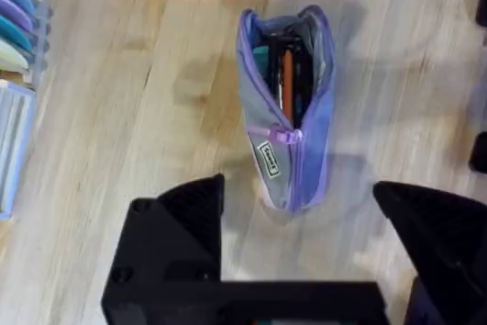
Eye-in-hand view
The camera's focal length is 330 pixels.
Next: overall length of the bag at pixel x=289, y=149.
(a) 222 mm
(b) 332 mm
(a)
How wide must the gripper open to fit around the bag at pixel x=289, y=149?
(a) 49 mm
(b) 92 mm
(b)
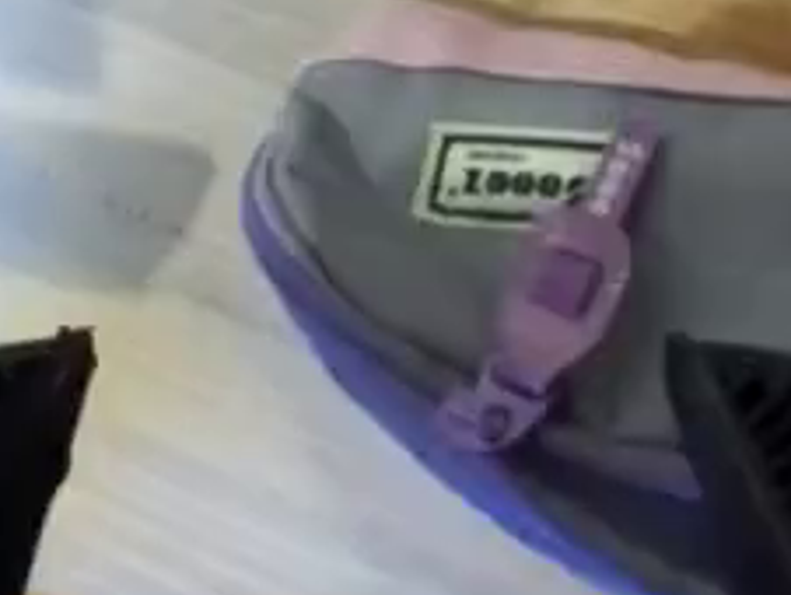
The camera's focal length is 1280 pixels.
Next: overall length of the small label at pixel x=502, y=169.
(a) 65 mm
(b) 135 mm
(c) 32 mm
(c)
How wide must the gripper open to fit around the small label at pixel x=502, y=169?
19 mm
